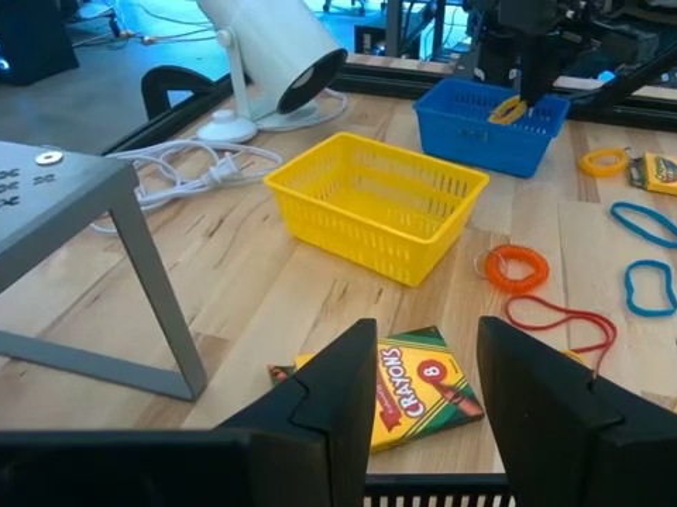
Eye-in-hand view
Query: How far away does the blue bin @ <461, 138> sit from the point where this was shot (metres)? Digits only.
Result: 0.491
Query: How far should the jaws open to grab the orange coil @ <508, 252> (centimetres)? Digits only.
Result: 5.3
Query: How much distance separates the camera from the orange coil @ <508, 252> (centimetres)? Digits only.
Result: 38.6
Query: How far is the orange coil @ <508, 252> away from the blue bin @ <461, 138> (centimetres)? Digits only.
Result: 16.4
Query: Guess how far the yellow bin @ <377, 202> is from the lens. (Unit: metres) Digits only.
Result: 0.439
